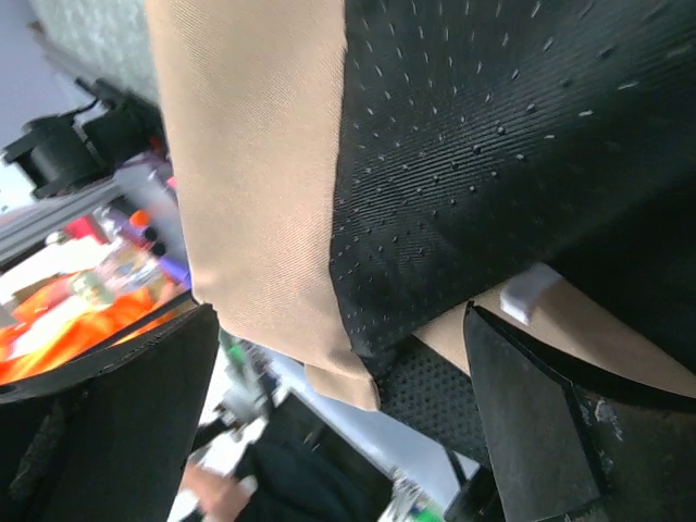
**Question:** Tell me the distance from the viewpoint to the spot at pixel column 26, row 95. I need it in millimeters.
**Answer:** 711 mm.

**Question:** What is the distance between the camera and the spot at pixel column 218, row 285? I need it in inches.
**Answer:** 9 in.

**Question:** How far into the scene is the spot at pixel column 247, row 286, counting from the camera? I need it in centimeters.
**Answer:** 20 cm.

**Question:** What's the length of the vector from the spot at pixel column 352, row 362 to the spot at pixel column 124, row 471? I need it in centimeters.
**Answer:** 11 cm.

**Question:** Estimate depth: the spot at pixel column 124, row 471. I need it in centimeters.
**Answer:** 9 cm.

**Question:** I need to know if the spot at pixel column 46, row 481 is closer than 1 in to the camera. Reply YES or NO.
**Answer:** NO.

